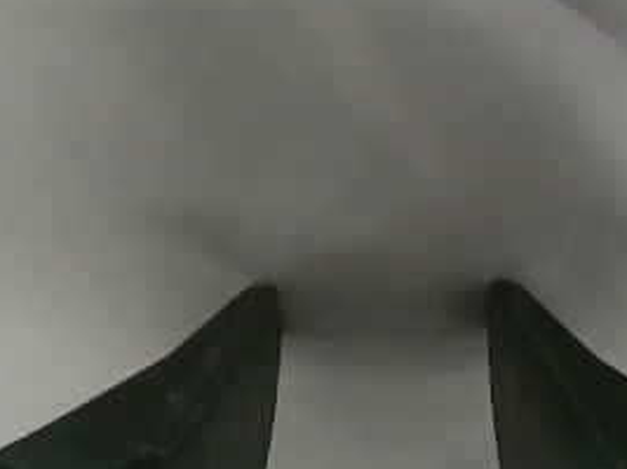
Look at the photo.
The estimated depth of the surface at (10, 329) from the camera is 6.5 inches.
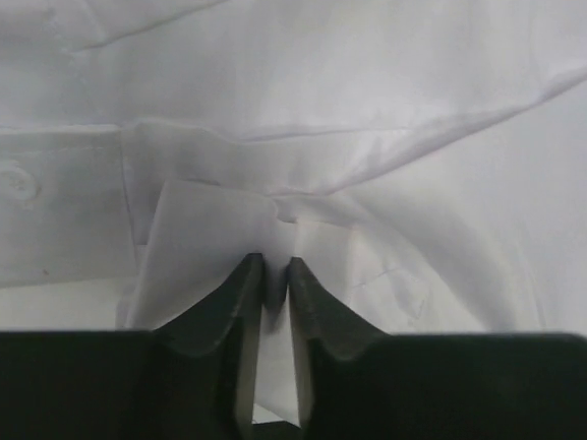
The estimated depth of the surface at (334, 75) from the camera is 4.6 inches.
